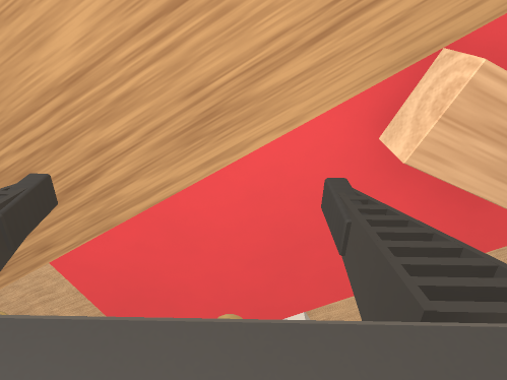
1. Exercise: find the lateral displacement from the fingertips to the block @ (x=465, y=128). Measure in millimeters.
right by 119
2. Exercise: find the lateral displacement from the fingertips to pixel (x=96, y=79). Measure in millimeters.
left by 56
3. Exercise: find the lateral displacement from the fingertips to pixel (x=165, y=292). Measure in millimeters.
left by 38
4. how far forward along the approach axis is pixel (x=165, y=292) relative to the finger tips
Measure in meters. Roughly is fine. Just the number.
0.07
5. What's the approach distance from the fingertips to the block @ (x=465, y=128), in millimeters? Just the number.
41
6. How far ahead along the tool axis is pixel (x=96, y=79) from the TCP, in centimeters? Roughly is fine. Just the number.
7
